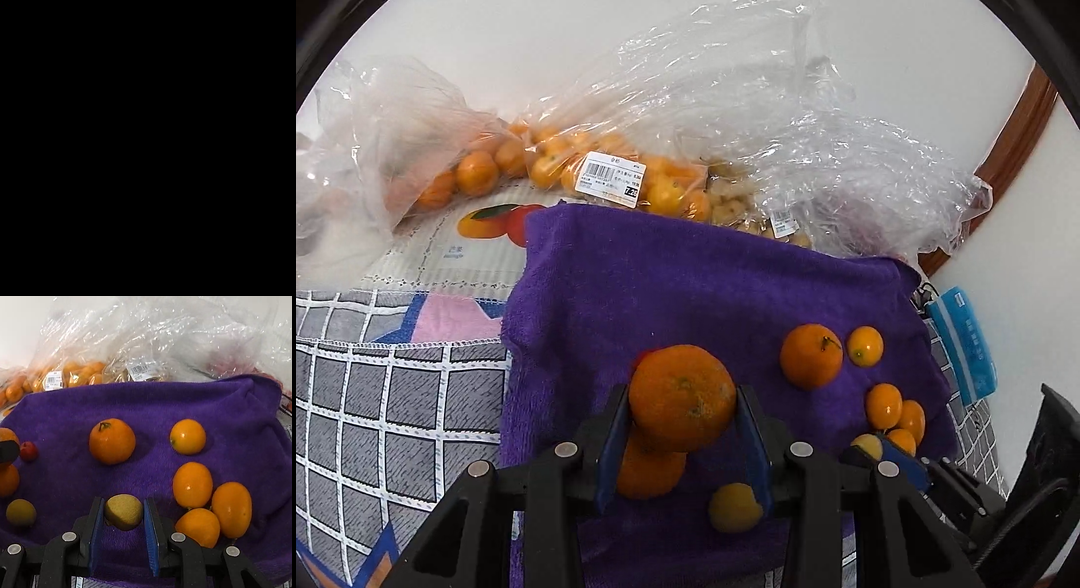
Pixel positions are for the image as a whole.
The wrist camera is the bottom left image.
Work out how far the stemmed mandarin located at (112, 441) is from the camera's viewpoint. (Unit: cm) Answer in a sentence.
The camera sees the stemmed mandarin located at (112, 441) at a depth of 15.6 centimetres.
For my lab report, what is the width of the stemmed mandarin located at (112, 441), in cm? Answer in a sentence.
The estimated width of the stemmed mandarin located at (112, 441) is 4.2 centimetres.
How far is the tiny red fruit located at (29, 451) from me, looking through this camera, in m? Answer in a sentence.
Measured from the camera, the tiny red fruit located at (29, 451) is 0.190 metres away.
